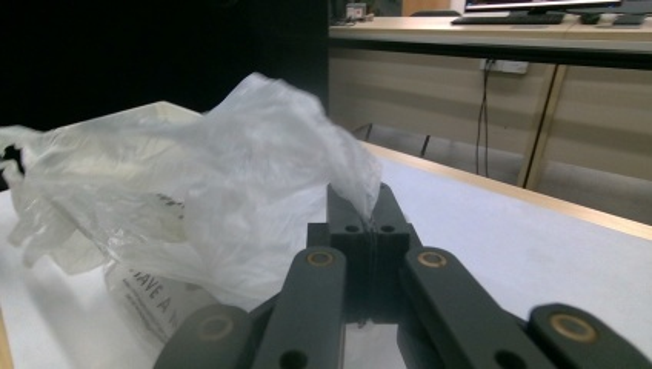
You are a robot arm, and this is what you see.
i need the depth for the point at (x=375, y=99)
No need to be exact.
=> 1.8 m
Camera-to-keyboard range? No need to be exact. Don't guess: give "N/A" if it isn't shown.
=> 1.4 m
